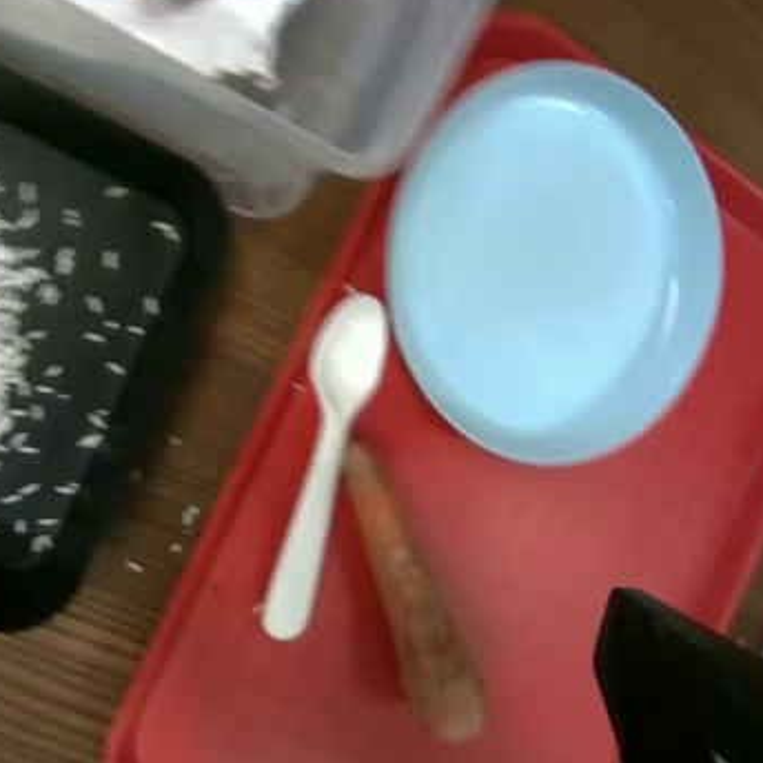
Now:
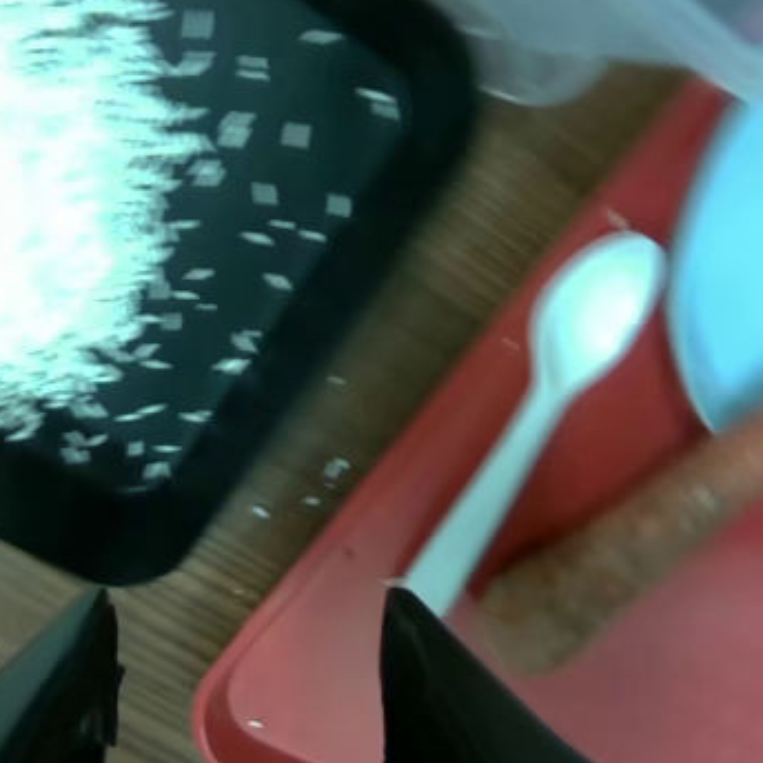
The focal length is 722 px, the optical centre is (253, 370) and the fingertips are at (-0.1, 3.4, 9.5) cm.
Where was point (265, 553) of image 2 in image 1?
[144, 604]
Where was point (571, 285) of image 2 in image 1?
[329, 336]
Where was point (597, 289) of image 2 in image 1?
[348, 336]
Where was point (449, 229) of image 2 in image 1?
[236, 313]
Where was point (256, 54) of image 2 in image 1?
[72, 207]
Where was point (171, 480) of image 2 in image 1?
[54, 549]
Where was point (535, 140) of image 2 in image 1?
[278, 242]
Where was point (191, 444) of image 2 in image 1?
[66, 514]
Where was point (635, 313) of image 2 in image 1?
[379, 349]
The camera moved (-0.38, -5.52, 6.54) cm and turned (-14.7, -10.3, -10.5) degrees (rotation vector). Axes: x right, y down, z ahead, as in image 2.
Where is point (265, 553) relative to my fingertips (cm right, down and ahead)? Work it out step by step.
In image 1: (144, 604)
Lens distortion: small
With the camera's turn undone = (144, 604) rotated by (14.7, 10.3, 10.5) degrees = (255, 399)
Disparity in y = 399 - 553 = -154 px
Pixels from centre = 399 - 370 = 29 px
Depth = (focal length * move down - pixels from centre * move ahead) / disparity = (722 * (-5.52) - 29 * 6.54) / (-154) = (-3985.44 - 189.66) / (-154) = -4175.1 / (-154) = 27.1 cm
Right of the camera = (x - centre x) * depth / focal length = (265 - 253) * 27.1 / 722 = 0.5 cm
Down from the camera = (y - centre y) * depth / focal length = (553 - 370) * 27.1 / 722 = 6.9 cm
Offset = (right, down, depth) - fingertips = (0.5, 6.9, 27.1) - (-0.1, 3.4, 9.5) = (0.6, 3.5, 17.6) cm
Would the fingertips close on that exact spot? no
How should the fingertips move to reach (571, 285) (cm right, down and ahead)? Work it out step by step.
In image 1: (329, 336)
Lens distortion: small
With the camera's turn undone = (329, 336) rotated by (14.7, 10.3, 10.5) degrees = (494, 168)
Disparity in y = 168 - 285 = -117 px
Pixels from centre = 168 - 370 = -202 px
Depth = (focal length * move down - pixels from centre * move ahead) / disparity = (722 * (-5.52) - (-202) * 6.54) / (-117) = (-3985.44 - (-1321.08)) / (-117) = -2664.36 / (-117) = 22.8 cm
Right of the camera = (x - centre x) * depth / focal length = (571 - 253) * 22.8 / 722 = 10.0 cm
Down from the camera = (y - centre y) * depth / focal length = (285 - 370) * 22.8 / 722 = -2.7 cm
Offset = (right, down, depth) - fingertips = (10.0, -2.7, 22.8) - (-0.1, 3.4, 9.5) = (10.1, -6.1, 13.3) cm
Would the fingertips close on that exact spot? no
